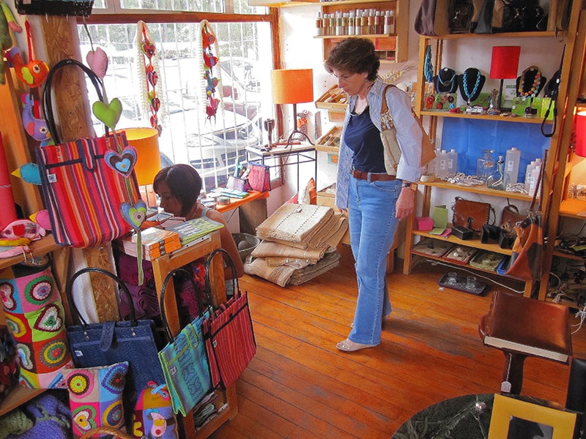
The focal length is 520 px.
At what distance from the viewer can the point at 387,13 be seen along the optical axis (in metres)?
3.47

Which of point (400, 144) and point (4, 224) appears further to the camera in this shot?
point (400, 144)

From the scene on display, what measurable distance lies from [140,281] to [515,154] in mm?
2494

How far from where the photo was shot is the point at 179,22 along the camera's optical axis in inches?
136

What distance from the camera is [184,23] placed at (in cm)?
352

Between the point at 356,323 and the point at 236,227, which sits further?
the point at 236,227

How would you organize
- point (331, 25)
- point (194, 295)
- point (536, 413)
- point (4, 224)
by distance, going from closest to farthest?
point (536, 413) < point (4, 224) < point (194, 295) < point (331, 25)

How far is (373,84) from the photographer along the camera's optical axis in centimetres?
241

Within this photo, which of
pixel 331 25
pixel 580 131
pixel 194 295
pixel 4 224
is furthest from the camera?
pixel 331 25

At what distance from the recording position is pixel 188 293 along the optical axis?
2070mm

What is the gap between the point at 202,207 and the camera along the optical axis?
8.38ft

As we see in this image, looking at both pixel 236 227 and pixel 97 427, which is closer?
pixel 97 427

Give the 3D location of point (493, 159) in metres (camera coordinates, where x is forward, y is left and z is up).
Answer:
(3.48, -1.34, 0.40)

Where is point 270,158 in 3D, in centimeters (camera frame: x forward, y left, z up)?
(433, 19, 51)

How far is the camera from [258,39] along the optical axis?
13.8ft

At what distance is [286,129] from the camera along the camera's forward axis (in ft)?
14.9

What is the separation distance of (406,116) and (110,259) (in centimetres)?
140

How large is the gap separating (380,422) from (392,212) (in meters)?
0.97

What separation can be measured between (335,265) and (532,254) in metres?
1.37

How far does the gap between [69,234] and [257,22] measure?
2.94 meters

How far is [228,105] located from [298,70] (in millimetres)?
627

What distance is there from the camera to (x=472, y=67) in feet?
11.1

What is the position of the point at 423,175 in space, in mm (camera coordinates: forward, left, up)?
(3531, -885, 297)
